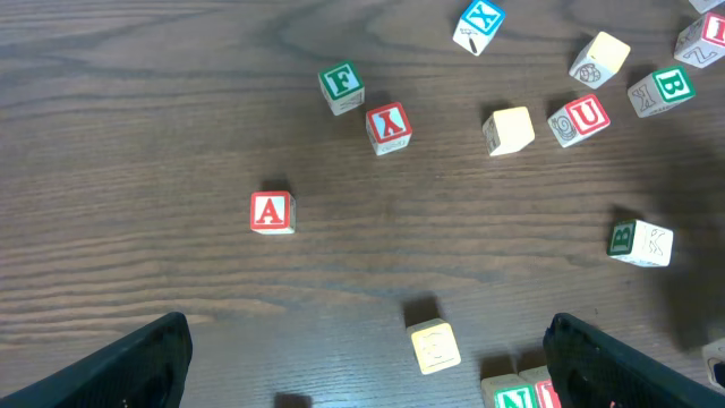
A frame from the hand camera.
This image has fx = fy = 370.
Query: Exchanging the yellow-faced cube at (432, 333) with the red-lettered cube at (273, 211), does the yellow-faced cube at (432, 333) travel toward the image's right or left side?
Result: left
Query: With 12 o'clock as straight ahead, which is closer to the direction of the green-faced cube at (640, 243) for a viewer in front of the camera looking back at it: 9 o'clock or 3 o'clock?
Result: 9 o'clock
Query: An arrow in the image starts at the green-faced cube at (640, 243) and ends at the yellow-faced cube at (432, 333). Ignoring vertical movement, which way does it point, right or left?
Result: left
